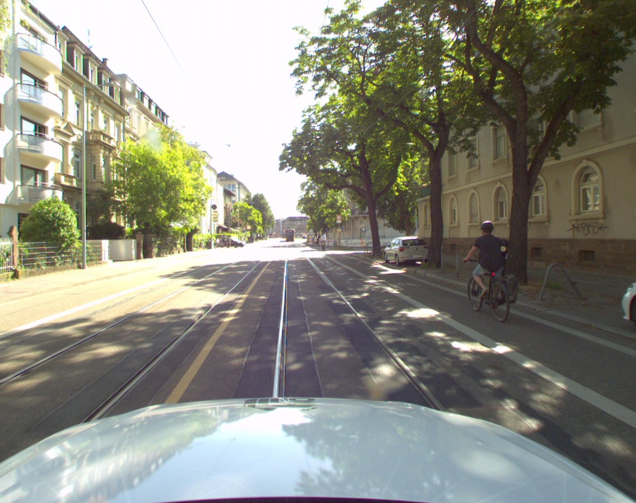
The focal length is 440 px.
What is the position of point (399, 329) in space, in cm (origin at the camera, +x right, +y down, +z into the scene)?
(128, 125, 741)

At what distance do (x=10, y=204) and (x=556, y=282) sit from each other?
84.1ft

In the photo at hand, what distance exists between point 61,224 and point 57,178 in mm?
12426

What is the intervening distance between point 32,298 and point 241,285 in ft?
18.8

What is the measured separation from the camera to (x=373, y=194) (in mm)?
32067

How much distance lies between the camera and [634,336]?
7.26 m

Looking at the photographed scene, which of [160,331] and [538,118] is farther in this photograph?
[538,118]

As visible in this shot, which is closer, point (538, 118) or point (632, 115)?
point (538, 118)

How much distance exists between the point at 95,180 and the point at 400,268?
2509 cm

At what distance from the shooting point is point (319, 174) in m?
31.0

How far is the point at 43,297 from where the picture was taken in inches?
428

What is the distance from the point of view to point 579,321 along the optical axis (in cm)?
851

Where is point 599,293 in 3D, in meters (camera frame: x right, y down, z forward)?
(6.66, 0.97, 11.31)

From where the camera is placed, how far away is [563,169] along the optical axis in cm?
1730

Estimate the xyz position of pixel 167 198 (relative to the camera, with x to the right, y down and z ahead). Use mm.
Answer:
(-11447, -3960, 31567)

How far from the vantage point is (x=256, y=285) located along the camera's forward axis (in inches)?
532

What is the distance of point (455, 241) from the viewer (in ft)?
92.0

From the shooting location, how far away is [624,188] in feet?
47.3

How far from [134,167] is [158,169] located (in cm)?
305

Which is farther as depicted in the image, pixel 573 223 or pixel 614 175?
pixel 573 223

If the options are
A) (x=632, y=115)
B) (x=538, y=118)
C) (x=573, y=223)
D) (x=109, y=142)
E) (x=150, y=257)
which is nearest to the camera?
(x=538, y=118)

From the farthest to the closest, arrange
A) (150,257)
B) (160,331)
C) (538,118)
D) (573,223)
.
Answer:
(150,257)
(573,223)
(538,118)
(160,331)

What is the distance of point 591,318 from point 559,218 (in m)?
10.3
